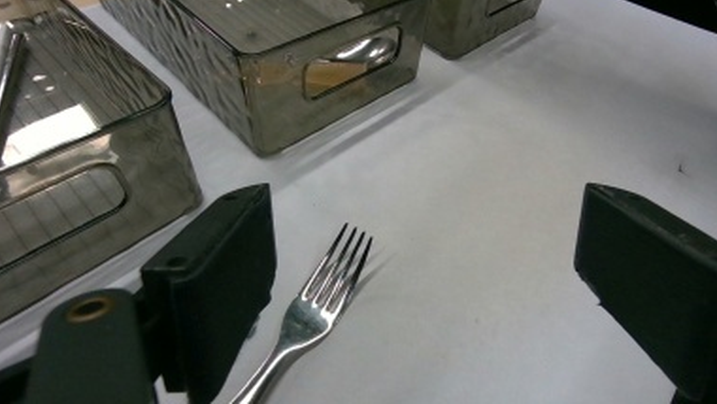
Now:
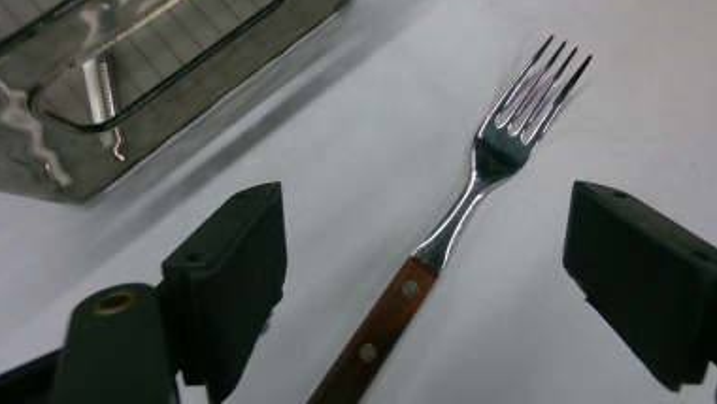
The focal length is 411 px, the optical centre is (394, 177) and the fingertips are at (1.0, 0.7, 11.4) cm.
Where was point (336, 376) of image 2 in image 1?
out of view
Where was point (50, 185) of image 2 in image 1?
out of view
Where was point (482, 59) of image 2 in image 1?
[300, 246]
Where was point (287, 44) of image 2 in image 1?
[136, 240]
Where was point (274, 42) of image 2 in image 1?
[124, 237]
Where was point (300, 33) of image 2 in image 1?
[150, 230]
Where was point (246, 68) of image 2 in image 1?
[92, 260]
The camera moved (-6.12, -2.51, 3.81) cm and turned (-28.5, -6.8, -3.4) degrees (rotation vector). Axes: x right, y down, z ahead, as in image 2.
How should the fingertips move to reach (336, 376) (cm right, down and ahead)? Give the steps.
Same point in image 1: out of view, so can't triangulate
Depth by eye ≈ 14.4 cm
Right of the camera = (x − centre x) × depth ÷ focal length = (336 − 394) × 14.4 ÷ 411 = -2.0 cm
Down from the camera = (y − centre y) × depth ÷ focal length = (376 − 177) × 14.4 ÷ 411 = 7.0 cm
Offset = (right, down, depth) − fingertips = (-2.0, 7.0, 14.4) − (1.0, 0.7, 11.4) = (-3.0, 6.3, 3.0) cm
Between the fingers? no
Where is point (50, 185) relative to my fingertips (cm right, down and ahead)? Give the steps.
Same point in image 1: out of view, so can't triangulate
Depth by eye ≈ 13.7 cm
Right of the camera = (x − centre x) × depth ÷ focal length = (50 − 394) × 13.7 ÷ 411 = -11.5 cm
Down from the camera = (y − centre y) × depth ÷ focal length = (185 − 177) × 13.7 ÷ 411 = 0.3 cm
Offset = (right, down, depth) − fingertips = (-11.5, 0.3, 13.7) − (1.0, 0.7, 11.4) = (-12.5, -0.4, 2.3) cm
Between the fingers? no
